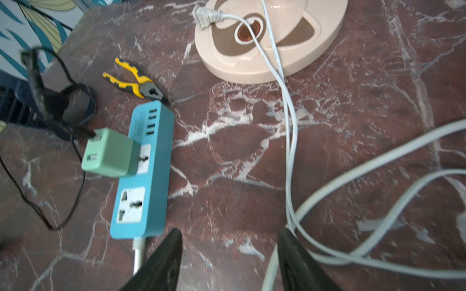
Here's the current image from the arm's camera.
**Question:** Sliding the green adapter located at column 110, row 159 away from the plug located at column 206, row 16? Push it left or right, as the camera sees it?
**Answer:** Left.

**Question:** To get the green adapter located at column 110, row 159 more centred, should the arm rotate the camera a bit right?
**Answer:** No.

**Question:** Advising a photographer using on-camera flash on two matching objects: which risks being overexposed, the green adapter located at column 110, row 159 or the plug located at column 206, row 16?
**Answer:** The green adapter.

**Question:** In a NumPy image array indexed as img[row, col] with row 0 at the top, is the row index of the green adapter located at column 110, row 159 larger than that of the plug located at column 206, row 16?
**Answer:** Yes.

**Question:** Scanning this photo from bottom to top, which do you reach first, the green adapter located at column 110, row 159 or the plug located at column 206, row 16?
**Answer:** The green adapter.

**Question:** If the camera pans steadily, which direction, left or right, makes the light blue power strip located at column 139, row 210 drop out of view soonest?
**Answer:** Right.

